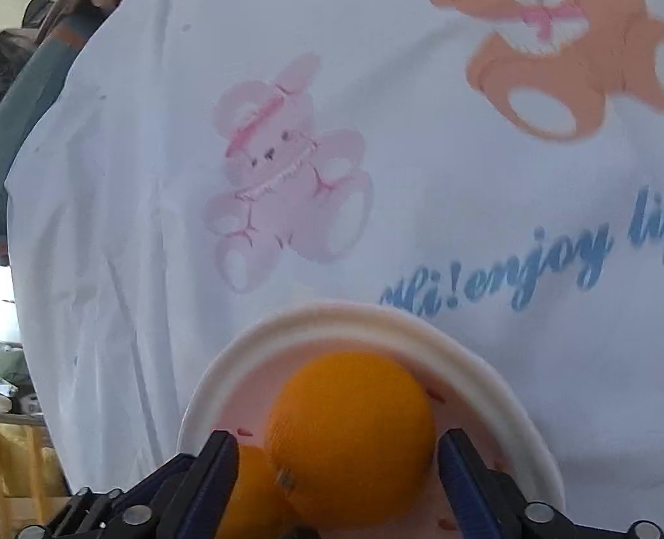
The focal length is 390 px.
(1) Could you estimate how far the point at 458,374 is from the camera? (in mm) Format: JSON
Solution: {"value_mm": 117}
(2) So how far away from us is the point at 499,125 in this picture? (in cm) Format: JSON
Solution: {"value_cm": 13.8}
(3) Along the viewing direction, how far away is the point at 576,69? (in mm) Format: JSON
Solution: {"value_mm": 120}
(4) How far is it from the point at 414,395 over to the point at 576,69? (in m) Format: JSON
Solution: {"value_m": 0.142}
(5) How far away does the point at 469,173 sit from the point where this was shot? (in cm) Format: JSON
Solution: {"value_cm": 14.4}
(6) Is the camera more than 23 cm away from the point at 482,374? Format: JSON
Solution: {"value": false}
